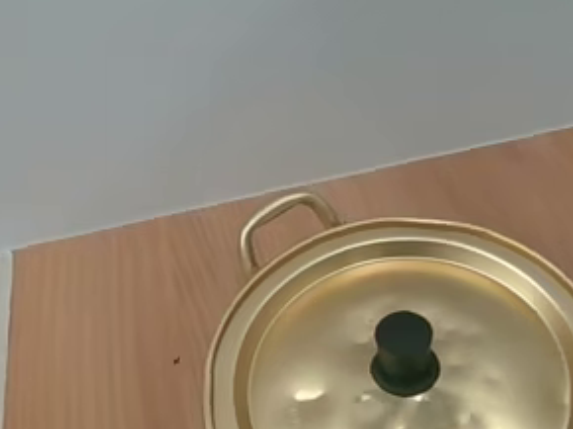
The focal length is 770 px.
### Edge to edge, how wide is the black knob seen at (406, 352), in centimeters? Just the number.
2.4

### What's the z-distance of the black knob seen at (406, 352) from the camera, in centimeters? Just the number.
29.5

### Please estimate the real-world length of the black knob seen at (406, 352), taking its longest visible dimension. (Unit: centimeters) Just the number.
3.4

